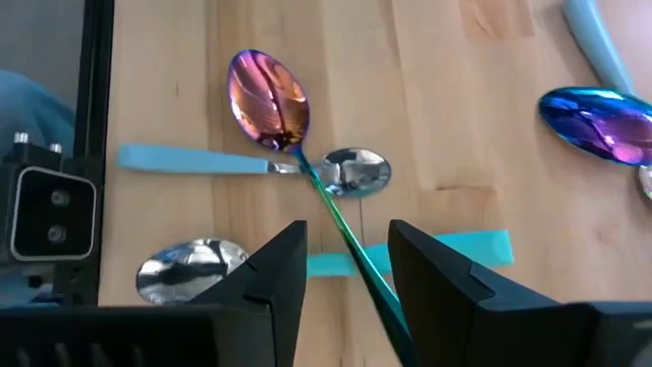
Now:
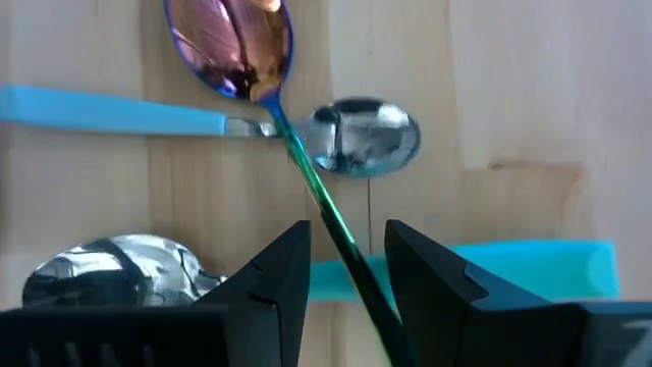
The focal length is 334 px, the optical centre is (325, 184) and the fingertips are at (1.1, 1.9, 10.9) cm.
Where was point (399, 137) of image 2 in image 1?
[378, 171]
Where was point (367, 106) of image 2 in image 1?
[358, 152]
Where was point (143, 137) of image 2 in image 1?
[209, 175]
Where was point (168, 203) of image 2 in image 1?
[226, 217]
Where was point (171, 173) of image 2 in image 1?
[228, 198]
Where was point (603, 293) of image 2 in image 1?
[505, 261]
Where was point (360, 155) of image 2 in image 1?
[356, 183]
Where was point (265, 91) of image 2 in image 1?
[293, 144]
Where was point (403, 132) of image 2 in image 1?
[381, 168]
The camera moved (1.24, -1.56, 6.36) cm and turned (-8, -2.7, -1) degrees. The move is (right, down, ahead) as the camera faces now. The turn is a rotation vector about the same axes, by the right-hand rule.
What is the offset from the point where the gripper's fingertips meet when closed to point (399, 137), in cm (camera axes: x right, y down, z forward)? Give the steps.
Match in image 1: (378, 171)
Lens distortion: small, but there's too little parallax to triangulate reliably
Depth ≈ 10.8 cm
Right of the camera = (x - centre x) · depth / focal length = (399 - 325) · 10.8 / 334 = 2.4 cm
Down from the camera = (y - centre y) · depth / focal length = (137 - 184) · 10.8 / 334 = -1.5 cm
From the fingertips = (right, down, depth) - fingertips = (2.4, -1.5, 10.8) - (1.1, 1.9, 10.9) = (1.3, -3.4, -0.1) cm
If I closed now, would that point be between the fingertips? no
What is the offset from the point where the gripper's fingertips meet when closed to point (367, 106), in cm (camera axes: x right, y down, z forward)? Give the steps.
Match in image 1: (358, 152)
Lens distortion: small
With the camera's turn undone = (358, 152) rotated by (8, 2.7, 1) degrees = (376, 104)
Shift in x = 376 - 367 = 9 px, too small to triangulate
Depth ≈ 11.1 cm
Right of the camera = (x - centre x) · depth / focal length = (367 - 325) · 11.1 / 334 = 1.4 cm
Down from the camera = (y - centre y) · depth / focal length = (106 - 184) · 11.1 / 334 = -2.6 cm
From the fingertips = (right, down, depth) - fingertips = (1.4, -2.6, 11.1) - (1.1, 1.9, 10.9) = (0.3, -4.5, 0.2) cm
If I closed now, would that point be between the fingertips? no
